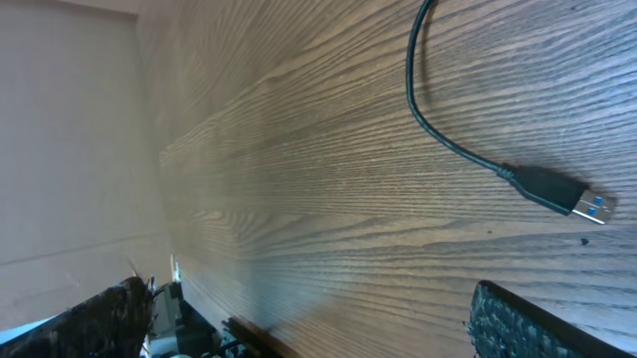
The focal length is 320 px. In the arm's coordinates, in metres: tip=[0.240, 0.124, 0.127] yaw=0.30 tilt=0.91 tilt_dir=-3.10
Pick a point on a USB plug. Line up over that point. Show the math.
USB plug: at (558, 192)
Going straight down, the gripper lands at: (511, 206)
Error right in the image ~ 0.023 m
Error up in the image ~ 0.015 m
Image right, in the arm's axes = (cos(yaw), sin(yaw)) = (cos(0.30), sin(0.30)) = (0.955, 0.296)
Image up, in the arm's axes = (-sin(yaw), cos(yaw)) = (-0.296, 0.955)
Move = error right * image right + error up * image up = 0.023 * (0.955, 0.296) + 0.015 * (-0.296, 0.955) = (0.018, 0.021) m
New position = tip + move = (0.240, 0.124) + (0.018, 0.021) = (0.258, 0.145) m
Distance to move = sqrt(0.018**2 + 0.021**2) = 0.028 m
Lined up before moving (within 0.02 m)? 0.028 >= 0.02, so no
